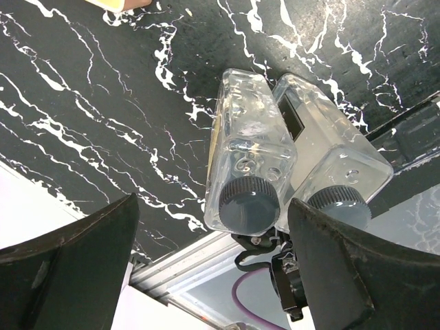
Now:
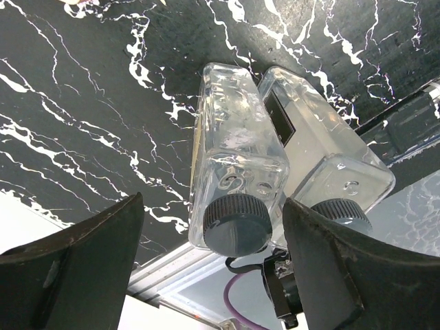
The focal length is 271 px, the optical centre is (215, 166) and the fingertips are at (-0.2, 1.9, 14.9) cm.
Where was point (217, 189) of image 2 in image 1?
[233, 172]
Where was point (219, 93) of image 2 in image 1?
[237, 94]
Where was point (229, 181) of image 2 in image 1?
[244, 164]
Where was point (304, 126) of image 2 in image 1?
[313, 123]
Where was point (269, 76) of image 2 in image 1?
[283, 82]
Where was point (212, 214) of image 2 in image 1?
[227, 192]
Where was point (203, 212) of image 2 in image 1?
[218, 193]
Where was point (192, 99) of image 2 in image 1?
[210, 101]
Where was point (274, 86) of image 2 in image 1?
[287, 91]
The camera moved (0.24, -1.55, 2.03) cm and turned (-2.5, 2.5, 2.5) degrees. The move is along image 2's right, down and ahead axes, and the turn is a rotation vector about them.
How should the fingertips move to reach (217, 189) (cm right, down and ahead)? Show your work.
In image 1: (233, 172)
Lens distortion: small
Corrected for the turn = (233, 172) rotated by (2.5, -2.5, -2.5) degrees = (221, 160)
Shift in y = 160 - 189 = -29 px
Pixels from centre = 160 - 166 = -6 px
Depth = (focal length * move down - pixels from centre * move ahead) / shift = (271 * (-1.55) - (-6) * 2.03) / (-29) = (-420.05 - (-12.18)) / (-29) = -407.87 / (-29) = 14.1 cm
Right of the camera = (x - centre x) * depth / focal length = (217 - 215) * 14.1 / 271 = 0.1 cm
Down from the camera = (y - centre y) * depth / focal length = (189 - 166) * 14.1 / 271 = 1.2 cm
From the fingertips = (right, down, depth) - fingertips = (0.1, 1.2, 14.1) - (-0.2, 1.9, 14.9) = (0.3, -0.7, -0.8) cm
Between the fingers? maybe
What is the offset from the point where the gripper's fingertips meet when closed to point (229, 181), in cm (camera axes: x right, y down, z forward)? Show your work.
In image 1: (244, 164)
Lens distortion: small
Corrected for the turn = (244, 164) rotated by (2.5, -2.5, -2.5) degrees = (232, 151)
Shift in y = 151 - 181 = -30 px
Pixels from centre = 151 - 166 = -15 px
Depth = (focal length * move down - pixels from centre * move ahead) / shift = (271 * (-1.55) - (-15) * 2.03) / (-30) = (-420.05 - (-30.45)) / (-30) = -389.6 / (-30) = 13.0 cm
Right of the camera = (x - centre x) * depth / focal length = (229 - 215) * 13.0 / 271 = 0.7 cm
Down from the camera = (y - centre y) * depth / focal length = (181 - 166) * 13.0 / 271 = 0.7 cm
From the fingertips = (right, down, depth) - fingertips = (0.7, 0.7, 13.0) - (-0.2, 1.9, 14.9) = (0.9, -1.2, -1.9) cm
Between the fingers? no
